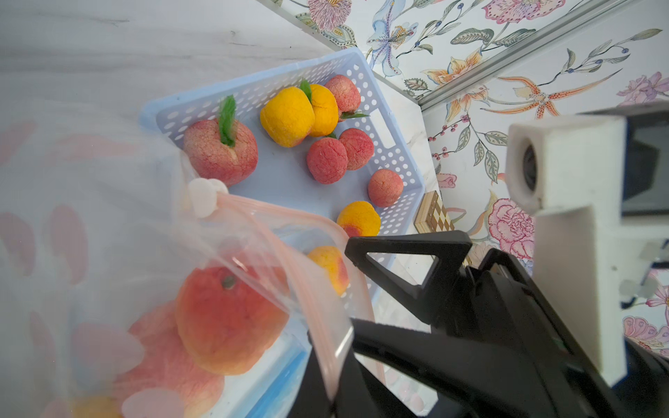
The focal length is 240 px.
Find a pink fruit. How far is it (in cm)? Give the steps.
Pixel: (326, 155)
Edge pixels: (317, 141), (338, 179)
Size in pixels = √((338 - 317)² + (179 - 141)²) = 43 px
Physical size ≈ 5.5 cm
Depth = focal length × physical size / size in pixels = 240 × 5.5 / 43 = 30.7 cm
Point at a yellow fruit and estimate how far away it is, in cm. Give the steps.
Pixel: (286, 114)
Edge pixels: (269, 135), (308, 100)
Size in pixels = √((308 - 269)² + (135 - 100)²) = 52 px
Physical size ≈ 6.0 cm
Depth = focal length × physical size / size in pixels = 240 × 6.0 / 52 = 27.7 cm
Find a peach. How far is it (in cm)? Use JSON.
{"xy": [219, 161], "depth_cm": 20.4}
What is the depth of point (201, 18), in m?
0.282
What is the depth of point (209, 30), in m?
0.286
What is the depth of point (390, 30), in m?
0.524
